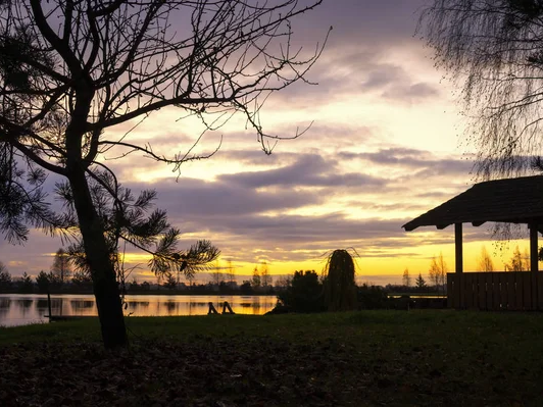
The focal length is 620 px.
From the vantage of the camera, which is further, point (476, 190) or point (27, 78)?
point (476, 190)

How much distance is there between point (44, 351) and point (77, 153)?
3.22 metres

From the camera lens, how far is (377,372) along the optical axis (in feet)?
26.4

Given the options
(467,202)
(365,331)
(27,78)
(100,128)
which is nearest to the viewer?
(27,78)

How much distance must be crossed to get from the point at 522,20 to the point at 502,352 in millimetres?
5755

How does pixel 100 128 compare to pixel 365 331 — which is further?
pixel 365 331

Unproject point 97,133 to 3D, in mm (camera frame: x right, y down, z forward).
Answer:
(-2475, -1002, 8910)

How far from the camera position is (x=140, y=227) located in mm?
8513

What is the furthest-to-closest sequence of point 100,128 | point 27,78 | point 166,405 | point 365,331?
1. point 365,331
2. point 100,128
3. point 27,78
4. point 166,405

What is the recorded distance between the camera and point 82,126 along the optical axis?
335 inches

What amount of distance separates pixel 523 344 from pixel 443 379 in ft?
12.5

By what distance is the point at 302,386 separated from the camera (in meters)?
7.06

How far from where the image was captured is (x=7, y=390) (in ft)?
20.2

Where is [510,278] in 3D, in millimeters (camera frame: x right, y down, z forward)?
(7369, 2325, 19030)

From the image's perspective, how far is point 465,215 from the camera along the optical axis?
20.1 meters

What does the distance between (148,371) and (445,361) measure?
4.36 meters

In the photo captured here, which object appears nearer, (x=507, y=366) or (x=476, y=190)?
(x=507, y=366)

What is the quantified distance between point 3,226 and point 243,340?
16.8 ft

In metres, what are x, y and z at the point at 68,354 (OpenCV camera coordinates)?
(-2.89, 2.16, 8.95)

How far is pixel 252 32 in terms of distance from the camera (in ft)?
24.3

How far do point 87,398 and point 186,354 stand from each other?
9.99 feet

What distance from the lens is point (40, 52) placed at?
779 centimetres

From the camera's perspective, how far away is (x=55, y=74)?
7588 mm
